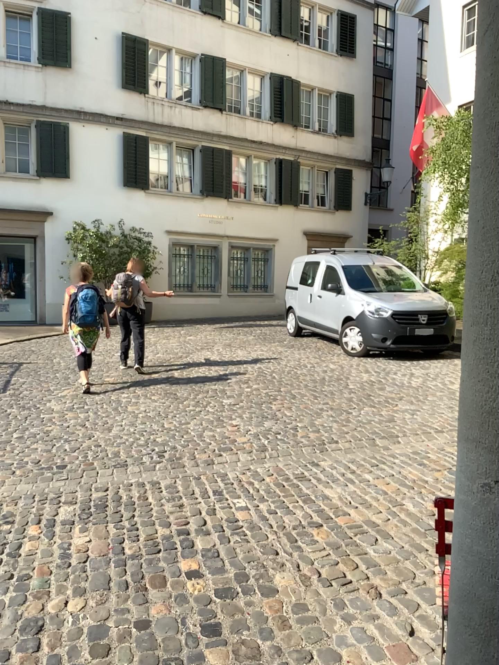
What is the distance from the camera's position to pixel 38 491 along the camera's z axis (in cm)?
372

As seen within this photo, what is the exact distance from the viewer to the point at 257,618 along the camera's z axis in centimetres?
234

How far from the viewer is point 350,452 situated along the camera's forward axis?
446cm

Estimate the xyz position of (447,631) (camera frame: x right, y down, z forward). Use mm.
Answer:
(431, 659, 1220)

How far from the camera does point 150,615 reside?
2.37 metres

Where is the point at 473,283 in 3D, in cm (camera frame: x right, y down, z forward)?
(45, -10, 113)

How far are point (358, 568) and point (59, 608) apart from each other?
4.55 ft

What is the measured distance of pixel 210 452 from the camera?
4512mm

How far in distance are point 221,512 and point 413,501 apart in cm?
120

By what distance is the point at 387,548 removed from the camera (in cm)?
289

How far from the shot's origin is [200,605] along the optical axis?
2443mm

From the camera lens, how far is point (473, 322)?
3.72ft

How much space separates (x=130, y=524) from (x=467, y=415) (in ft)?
8.41

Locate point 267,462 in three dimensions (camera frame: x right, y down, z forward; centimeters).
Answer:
(13, 101, 427)

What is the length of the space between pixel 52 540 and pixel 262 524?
1.17m

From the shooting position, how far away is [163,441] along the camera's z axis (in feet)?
15.6
